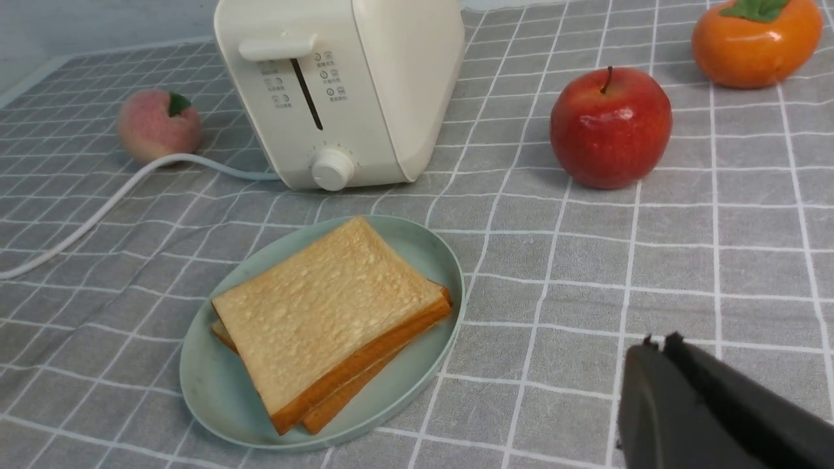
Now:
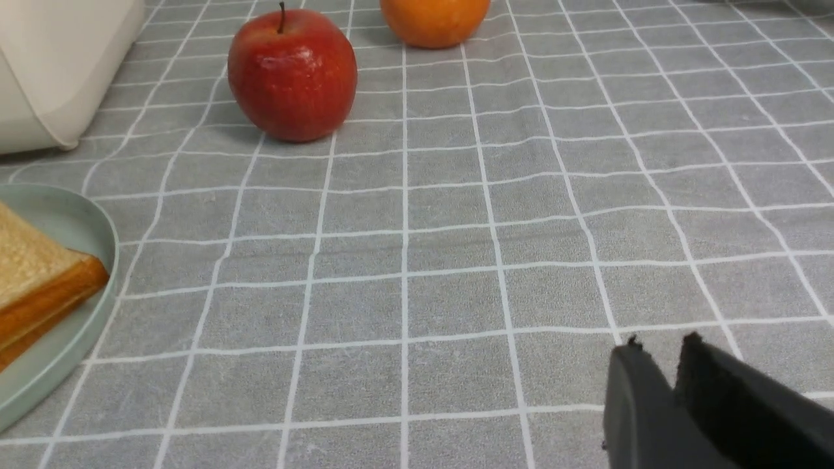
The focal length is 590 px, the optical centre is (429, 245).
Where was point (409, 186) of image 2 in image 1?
[720, 245]
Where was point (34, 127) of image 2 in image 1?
[394, 170]
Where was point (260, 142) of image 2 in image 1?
[569, 186]
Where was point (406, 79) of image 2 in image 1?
[715, 123]
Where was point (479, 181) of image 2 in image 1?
[801, 247]
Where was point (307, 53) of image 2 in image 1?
[630, 115]
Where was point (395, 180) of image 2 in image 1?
[704, 236]
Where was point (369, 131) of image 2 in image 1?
[675, 180]
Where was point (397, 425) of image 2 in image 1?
out of view
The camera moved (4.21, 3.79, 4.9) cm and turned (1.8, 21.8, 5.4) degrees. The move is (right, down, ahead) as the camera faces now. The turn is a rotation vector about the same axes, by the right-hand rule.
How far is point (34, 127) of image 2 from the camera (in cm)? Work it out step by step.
In image 1: (394, 170)
Lens distortion: small
With the camera's turn undone = (394, 170) rotated by (-1.8, -21.8, -5.4) degrees = (145, 197)
Disparity in x = 145 − 34 = 111 px
Pixels from centre = 145 − 429 = -284 px
Depth = (focal length × move right − pixels from centre × move ahead) / disparity = (590 × 4.21 − (-284) × 4.9) / 111 = (2483.9 − (-1391.6)) / 111 = 3875.5 / 111 = 34.9 cm
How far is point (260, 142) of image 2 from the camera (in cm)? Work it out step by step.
In image 1: (569, 186)
Lens distortion: small
With the camera's turn undone = (569, 186) rotated by (-1.8, -21.8, -5.4) degrees = (336, 203)
Disparity in x = 336 − 260 = 76 px
Pixels from centre = 336 − 429 = -93 px
Depth = (focal length × move right − pixels from centre × move ahead) / disparity = (590 × 4.21 − (-93) × 4.9) / 76 = (2483.9 − (-455.7)) / 76 = 2939.6 / 76 = 38.7 cm
